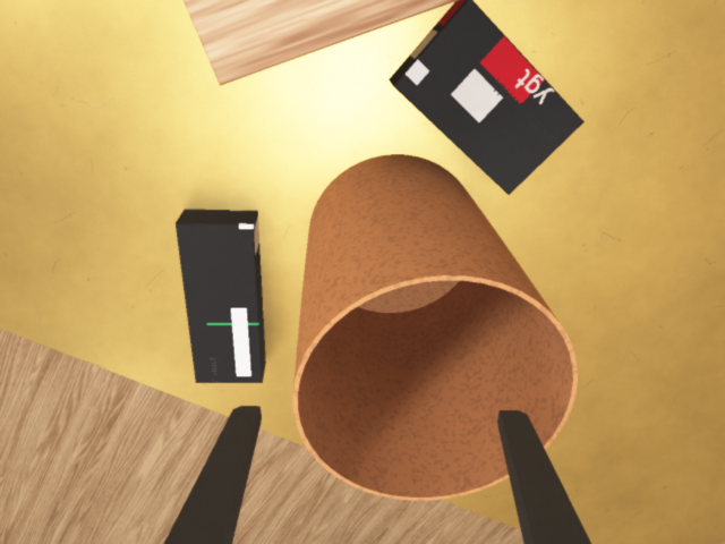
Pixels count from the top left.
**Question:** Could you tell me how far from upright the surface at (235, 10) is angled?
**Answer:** 90°

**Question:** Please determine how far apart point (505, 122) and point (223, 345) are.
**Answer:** 23.5 cm

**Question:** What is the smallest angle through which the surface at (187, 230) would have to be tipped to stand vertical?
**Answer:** 89°

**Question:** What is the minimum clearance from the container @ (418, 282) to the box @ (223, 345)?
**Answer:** 3.3 cm

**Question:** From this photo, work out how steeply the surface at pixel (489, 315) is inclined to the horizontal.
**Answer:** 89°

